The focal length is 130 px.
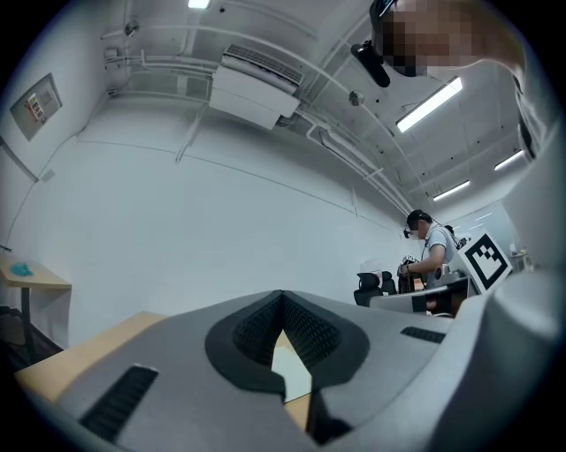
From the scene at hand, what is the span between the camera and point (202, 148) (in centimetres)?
119.5

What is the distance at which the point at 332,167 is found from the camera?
230.6 cm

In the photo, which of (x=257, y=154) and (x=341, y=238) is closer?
(x=257, y=154)

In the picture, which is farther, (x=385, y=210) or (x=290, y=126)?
(x=385, y=210)

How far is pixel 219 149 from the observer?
1296mm

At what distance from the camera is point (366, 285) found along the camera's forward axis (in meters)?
1.094

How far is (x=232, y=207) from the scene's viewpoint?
1.159 m

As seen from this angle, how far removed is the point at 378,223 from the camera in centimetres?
260.5

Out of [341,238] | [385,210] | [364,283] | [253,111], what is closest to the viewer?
[364,283]

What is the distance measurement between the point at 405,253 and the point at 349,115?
164.48 inches

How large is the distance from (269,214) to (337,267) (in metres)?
1.076

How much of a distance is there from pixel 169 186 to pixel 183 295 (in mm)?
884

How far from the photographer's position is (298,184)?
1679mm

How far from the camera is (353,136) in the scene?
186.1cm

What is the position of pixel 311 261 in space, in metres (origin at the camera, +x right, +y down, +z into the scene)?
(0.326, 0.396, 1.398)

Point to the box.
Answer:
(296, 372)

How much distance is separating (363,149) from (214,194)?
2.347 metres

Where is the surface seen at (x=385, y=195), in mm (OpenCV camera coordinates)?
(2310, -666, 2516)
